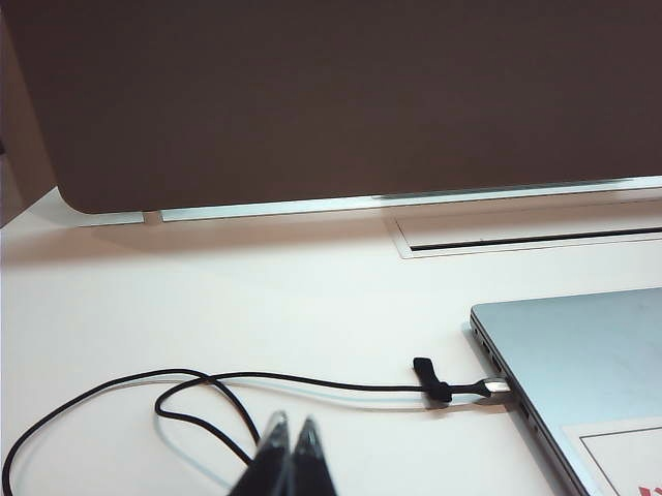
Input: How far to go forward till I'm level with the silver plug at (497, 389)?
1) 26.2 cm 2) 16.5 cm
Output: 2
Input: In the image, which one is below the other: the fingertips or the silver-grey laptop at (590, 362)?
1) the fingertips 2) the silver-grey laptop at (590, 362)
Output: 1
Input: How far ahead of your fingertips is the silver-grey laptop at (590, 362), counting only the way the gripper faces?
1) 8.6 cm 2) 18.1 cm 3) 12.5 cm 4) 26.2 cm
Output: 2
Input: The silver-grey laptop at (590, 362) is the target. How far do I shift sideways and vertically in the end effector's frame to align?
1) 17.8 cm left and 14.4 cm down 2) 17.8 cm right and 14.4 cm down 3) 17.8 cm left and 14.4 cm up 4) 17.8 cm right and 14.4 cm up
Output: 2
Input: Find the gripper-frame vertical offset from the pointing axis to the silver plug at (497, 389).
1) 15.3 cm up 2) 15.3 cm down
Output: 2
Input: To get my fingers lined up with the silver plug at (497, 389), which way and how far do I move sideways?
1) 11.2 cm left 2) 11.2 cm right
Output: 2
